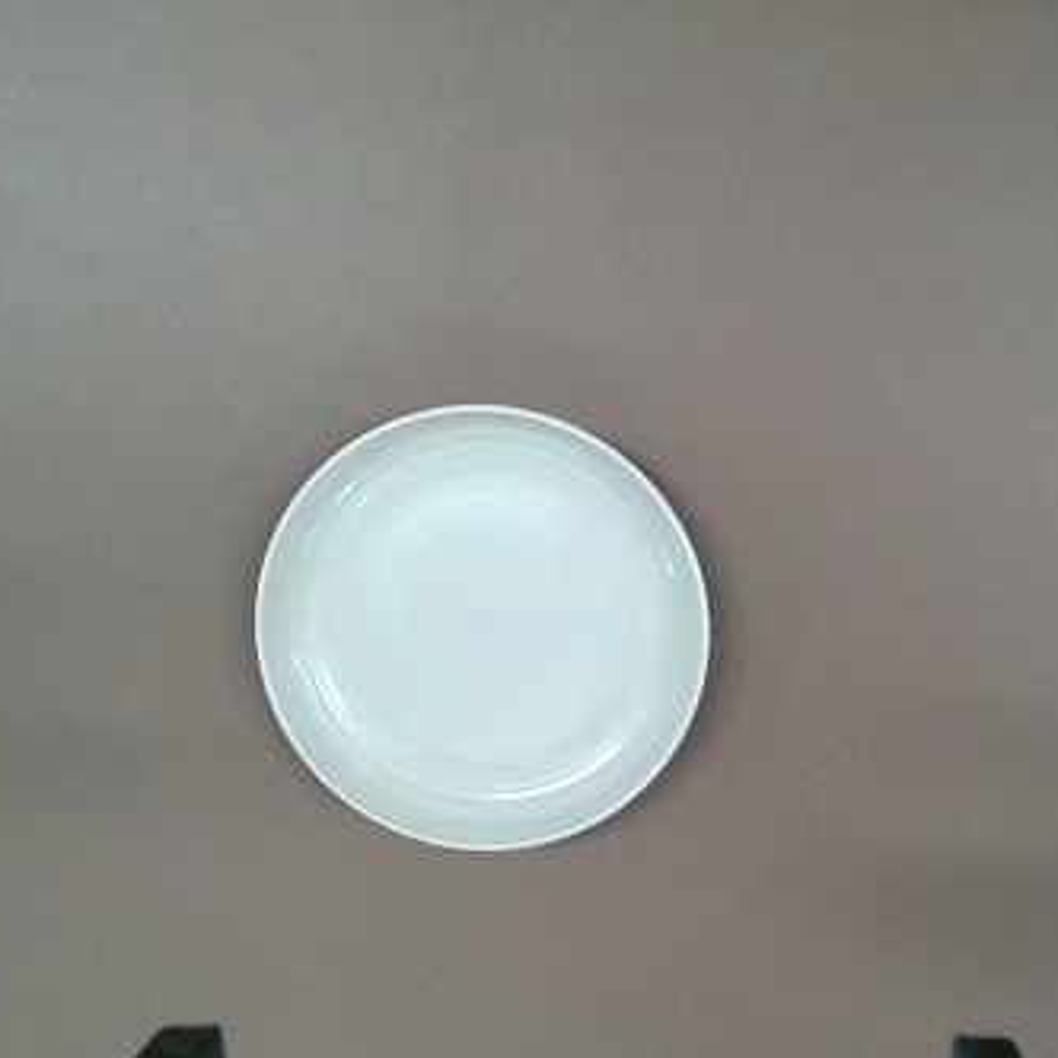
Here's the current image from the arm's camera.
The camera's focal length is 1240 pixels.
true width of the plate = 19.9 cm
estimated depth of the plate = 55.3 cm
